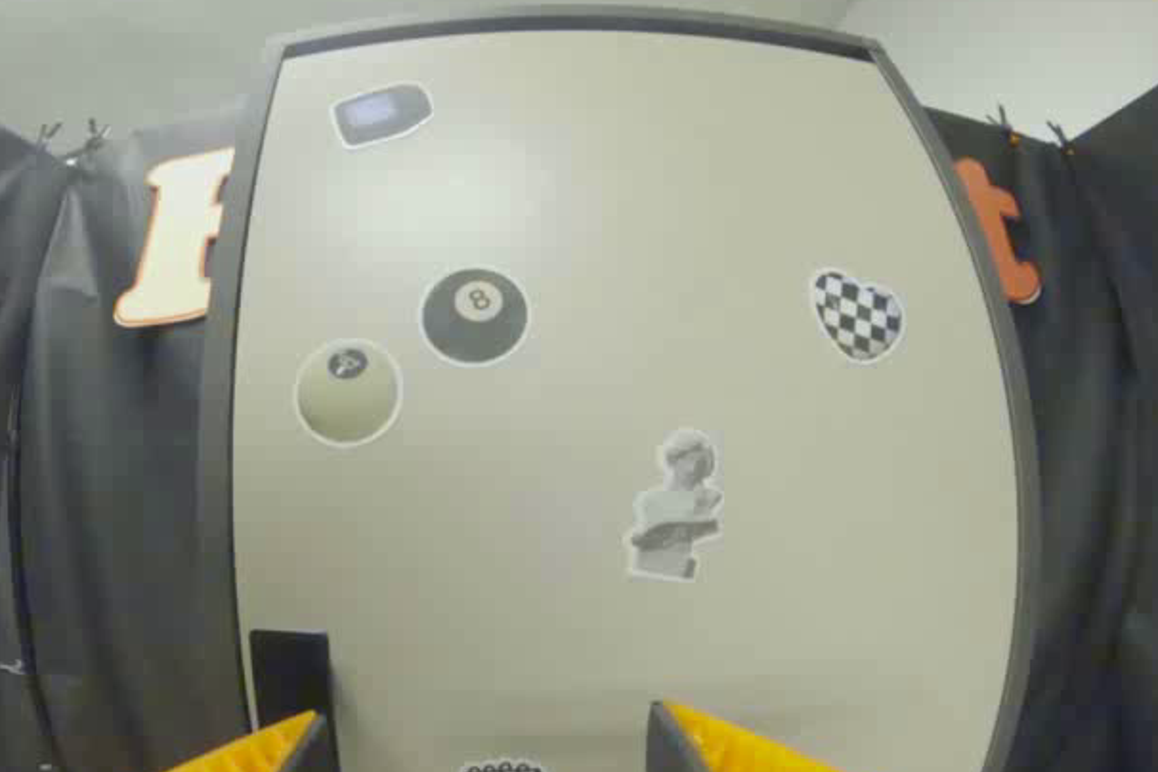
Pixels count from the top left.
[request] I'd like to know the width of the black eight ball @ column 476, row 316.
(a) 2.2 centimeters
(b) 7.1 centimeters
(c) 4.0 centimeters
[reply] (c) 4.0 centimeters
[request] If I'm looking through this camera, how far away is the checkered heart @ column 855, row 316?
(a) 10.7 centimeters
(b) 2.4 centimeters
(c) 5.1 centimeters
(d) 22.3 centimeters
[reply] (d) 22.3 centimeters
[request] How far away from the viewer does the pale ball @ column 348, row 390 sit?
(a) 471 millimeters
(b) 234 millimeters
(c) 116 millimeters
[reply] (b) 234 millimeters
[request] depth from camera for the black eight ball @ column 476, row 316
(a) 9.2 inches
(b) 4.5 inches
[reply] (a) 9.2 inches
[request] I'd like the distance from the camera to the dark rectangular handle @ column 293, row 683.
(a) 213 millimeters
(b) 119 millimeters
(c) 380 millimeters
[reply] (a) 213 millimeters
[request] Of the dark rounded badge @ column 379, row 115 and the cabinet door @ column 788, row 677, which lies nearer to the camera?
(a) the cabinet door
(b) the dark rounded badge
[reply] (a) the cabinet door
